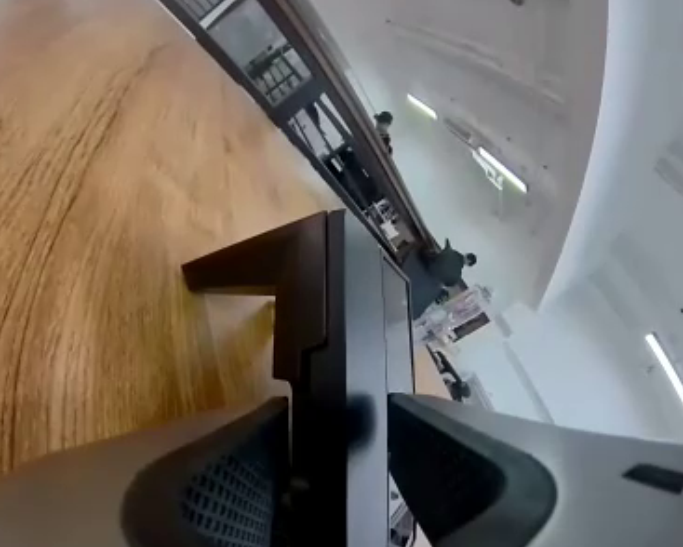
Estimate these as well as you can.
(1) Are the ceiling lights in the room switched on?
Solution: Yes, several long ceiling lights are glowing bright white.
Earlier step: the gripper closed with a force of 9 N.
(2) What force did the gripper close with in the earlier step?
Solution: 9 N
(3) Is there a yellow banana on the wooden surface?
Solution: No, there is no banana on the wooden surface.
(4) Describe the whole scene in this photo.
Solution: A gripper with two dark, textured fingertips is around a dark, slim object with a grey side, next to a wood-grain surface. The view is tilted, and behind it is an indoor room with a white ceiling, long lights and cluttered furniture.
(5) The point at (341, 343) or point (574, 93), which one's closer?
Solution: the point at (341, 343)
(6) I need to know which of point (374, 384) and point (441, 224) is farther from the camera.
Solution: point (441, 224)
